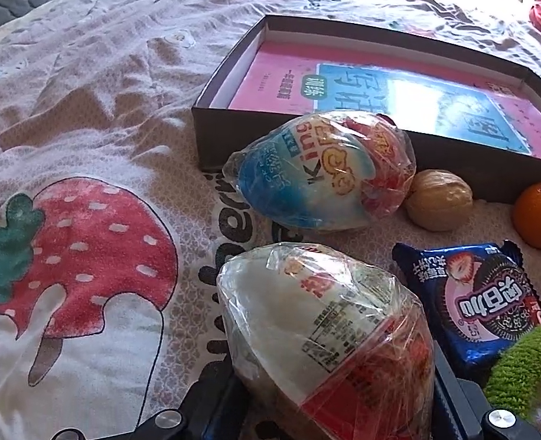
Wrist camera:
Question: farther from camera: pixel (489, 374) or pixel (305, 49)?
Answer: pixel (305, 49)

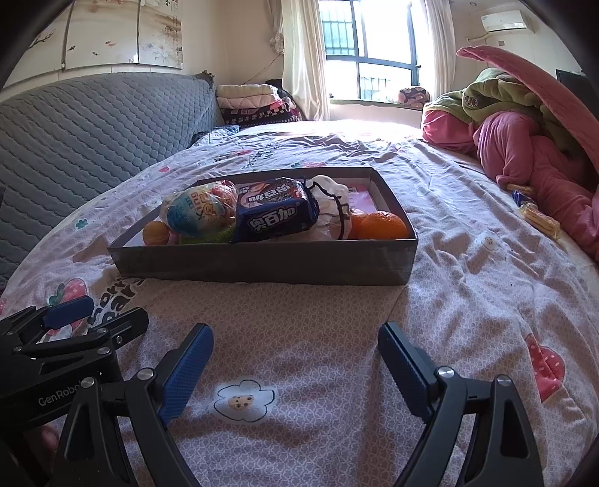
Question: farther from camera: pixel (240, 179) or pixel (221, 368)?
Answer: pixel (240, 179)

